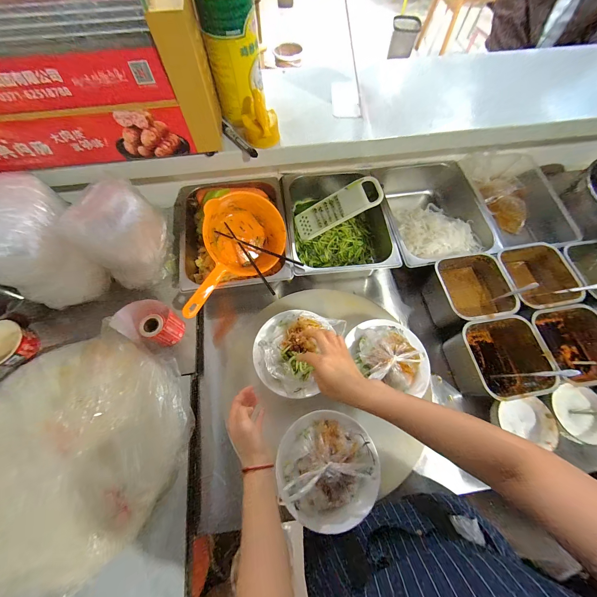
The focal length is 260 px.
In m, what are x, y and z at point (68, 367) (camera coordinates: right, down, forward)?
(-0.457, 0.137, 0.508)

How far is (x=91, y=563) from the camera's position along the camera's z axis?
16.44 inches

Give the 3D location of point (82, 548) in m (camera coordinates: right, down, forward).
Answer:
(-0.351, 0.406, 0.416)

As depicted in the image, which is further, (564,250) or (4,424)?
(564,250)

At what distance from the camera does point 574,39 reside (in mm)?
902

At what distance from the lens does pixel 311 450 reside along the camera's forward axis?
457 millimetres

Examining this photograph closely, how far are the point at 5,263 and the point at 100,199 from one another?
0.212m

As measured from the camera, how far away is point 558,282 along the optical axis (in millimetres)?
624

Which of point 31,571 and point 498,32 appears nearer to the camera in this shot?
point 31,571

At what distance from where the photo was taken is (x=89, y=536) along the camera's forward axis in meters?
0.421

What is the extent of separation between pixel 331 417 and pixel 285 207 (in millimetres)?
525

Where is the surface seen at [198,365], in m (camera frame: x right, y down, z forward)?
(-0.238, 0.160, 0.611)

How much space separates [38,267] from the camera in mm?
505

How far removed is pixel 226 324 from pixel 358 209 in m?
0.498

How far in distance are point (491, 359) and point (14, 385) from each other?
101.8 centimetres

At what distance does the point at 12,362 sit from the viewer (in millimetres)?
552

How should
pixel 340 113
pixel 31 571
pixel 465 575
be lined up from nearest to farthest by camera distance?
pixel 465 575 → pixel 31 571 → pixel 340 113

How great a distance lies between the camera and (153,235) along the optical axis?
0.558 meters

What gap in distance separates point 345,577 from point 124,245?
2.232ft

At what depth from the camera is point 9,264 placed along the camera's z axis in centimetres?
47.2

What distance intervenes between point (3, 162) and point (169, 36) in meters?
0.410

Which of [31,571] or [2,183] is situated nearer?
[31,571]

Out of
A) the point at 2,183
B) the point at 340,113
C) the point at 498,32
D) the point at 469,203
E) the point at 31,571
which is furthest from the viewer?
the point at 498,32
